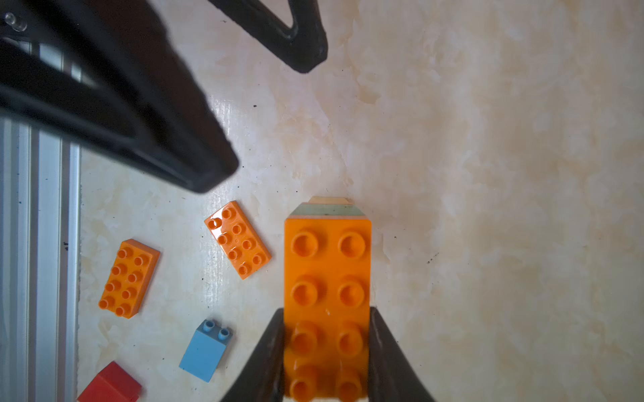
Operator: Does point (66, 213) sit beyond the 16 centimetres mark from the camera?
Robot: yes
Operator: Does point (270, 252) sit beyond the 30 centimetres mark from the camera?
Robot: no
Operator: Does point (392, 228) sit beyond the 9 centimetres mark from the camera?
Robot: yes
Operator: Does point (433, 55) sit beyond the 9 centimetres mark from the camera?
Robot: yes
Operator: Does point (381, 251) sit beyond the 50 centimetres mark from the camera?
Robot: no
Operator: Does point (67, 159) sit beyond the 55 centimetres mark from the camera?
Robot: no
